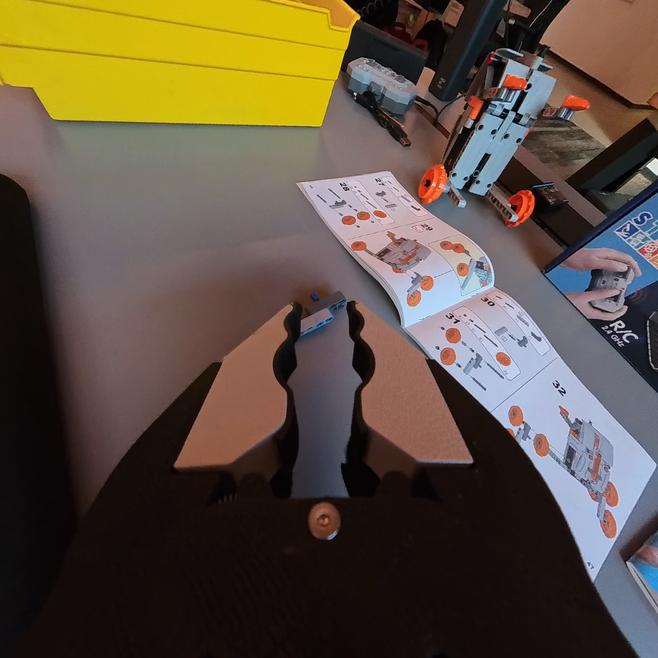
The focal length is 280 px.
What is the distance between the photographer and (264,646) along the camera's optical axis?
38 millimetres

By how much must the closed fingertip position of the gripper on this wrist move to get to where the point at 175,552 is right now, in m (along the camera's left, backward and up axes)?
(0.024, 0.107, -0.051)

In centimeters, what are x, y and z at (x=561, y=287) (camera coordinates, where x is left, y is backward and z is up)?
(-25.0, -29.7, 4.5)

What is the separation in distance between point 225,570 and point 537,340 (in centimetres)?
28.7

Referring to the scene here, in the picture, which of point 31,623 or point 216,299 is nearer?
point 31,623

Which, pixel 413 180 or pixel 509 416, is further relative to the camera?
pixel 413 180

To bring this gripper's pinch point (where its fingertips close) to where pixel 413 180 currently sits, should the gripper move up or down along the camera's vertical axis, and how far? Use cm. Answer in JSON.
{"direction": "up", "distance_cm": 17.0}

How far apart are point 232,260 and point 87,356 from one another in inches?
4.26

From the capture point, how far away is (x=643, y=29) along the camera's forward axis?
13.632 ft

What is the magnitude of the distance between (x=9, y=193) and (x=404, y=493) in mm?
277

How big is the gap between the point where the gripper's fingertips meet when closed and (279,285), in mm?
73

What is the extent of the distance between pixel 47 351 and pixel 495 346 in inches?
11.76

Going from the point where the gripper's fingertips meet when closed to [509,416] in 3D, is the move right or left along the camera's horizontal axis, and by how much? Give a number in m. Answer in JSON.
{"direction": "right", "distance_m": 0.133}

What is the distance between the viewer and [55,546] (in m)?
0.109

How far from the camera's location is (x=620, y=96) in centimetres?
457.6

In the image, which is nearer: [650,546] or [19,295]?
[19,295]

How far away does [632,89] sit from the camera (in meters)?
4.412

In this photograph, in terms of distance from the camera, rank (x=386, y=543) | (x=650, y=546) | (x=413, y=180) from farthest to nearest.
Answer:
(x=413, y=180), (x=650, y=546), (x=386, y=543)

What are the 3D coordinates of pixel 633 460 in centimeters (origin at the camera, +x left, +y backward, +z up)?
(-23.3, -21.1, -10.1)

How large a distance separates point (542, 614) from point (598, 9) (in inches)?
313.56

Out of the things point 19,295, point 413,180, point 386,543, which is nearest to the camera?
point 386,543

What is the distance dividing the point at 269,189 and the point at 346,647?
296mm

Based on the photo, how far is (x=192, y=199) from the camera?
0.234m

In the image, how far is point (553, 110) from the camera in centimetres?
26.5

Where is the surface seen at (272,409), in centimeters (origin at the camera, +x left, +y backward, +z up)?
(1.6, -7.7, -2.2)

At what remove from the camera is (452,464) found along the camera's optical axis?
0.063m

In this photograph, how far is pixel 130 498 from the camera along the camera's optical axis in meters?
0.057
